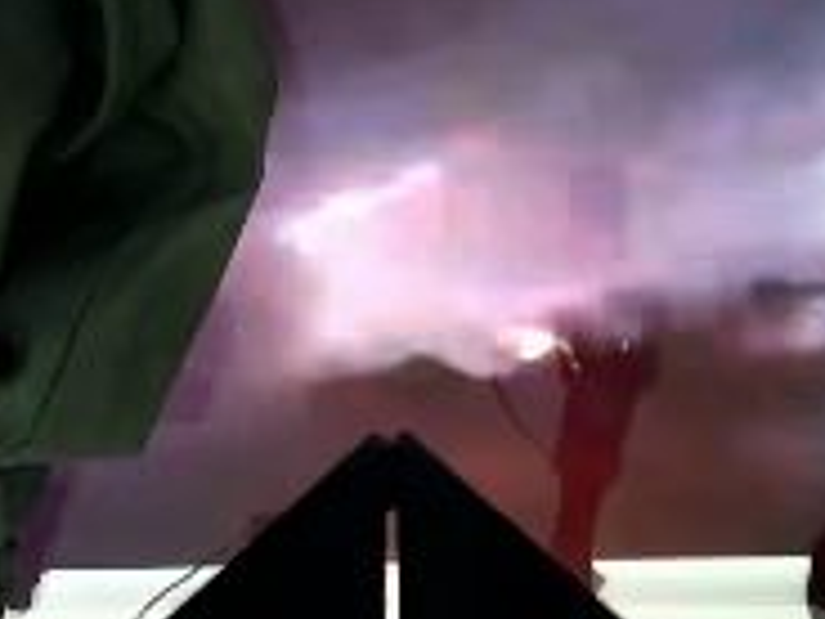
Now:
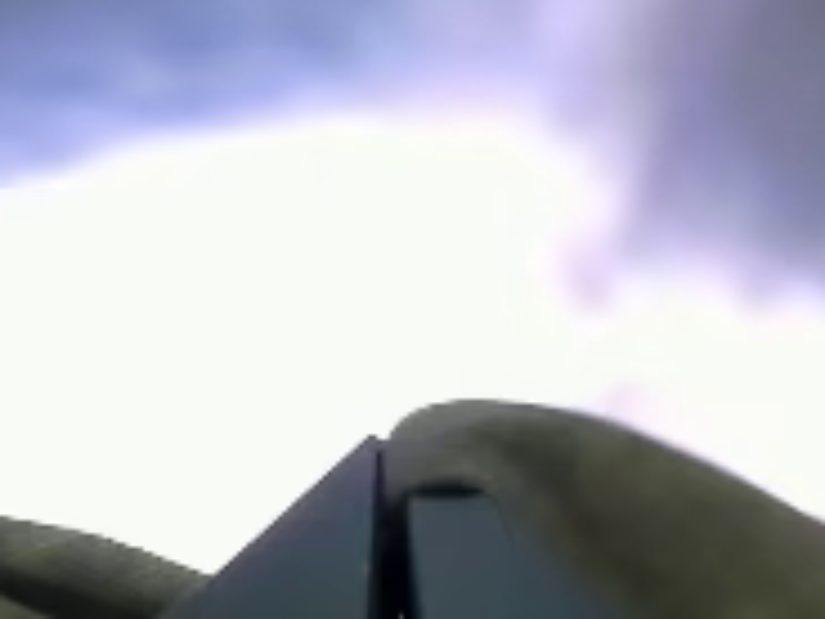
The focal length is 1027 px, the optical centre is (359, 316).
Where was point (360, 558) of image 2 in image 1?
on the gripper
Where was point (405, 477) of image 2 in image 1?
on the gripper
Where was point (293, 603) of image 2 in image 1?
on the gripper
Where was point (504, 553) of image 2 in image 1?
on the gripper
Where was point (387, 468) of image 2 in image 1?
on the gripper
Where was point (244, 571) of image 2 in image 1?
on the gripper
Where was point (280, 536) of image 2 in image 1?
on the gripper
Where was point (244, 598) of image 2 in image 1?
on the gripper
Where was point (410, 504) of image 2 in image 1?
on the gripper
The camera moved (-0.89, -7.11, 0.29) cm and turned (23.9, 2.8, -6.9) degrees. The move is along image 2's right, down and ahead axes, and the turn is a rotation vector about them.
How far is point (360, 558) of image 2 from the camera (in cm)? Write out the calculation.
Match in image 1: it moves with the camera, so can't triangulate
Depth by eye: about 12.0 cm
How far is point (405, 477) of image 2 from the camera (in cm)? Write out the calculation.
Match in image 1: it moves with the camera, so can't triangulate
Depth by eye: about 14.7 cm
